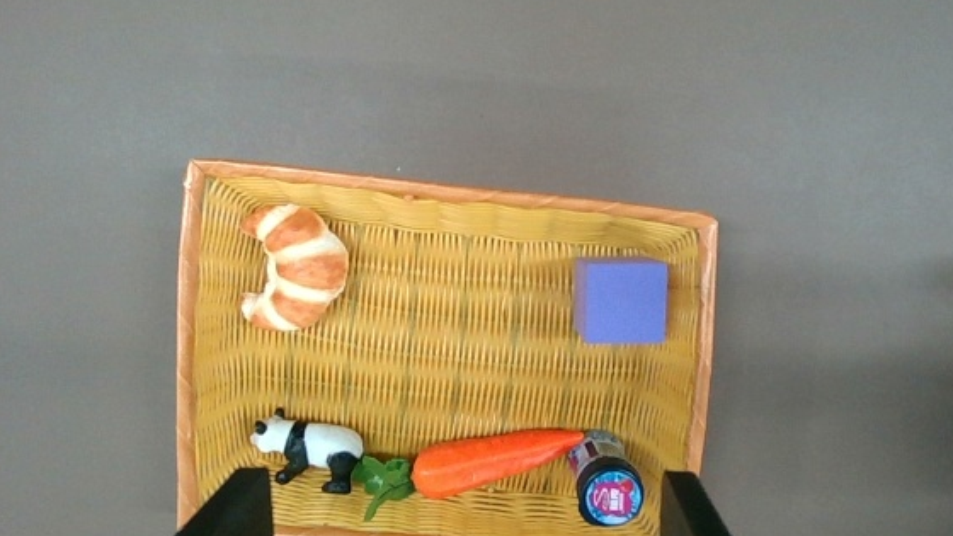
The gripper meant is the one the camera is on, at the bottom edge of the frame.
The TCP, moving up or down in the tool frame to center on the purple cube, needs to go 11 mm up.
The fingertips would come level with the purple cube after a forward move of 325 mm.
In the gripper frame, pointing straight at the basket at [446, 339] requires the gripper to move down.
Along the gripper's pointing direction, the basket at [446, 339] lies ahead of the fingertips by 382 mm.
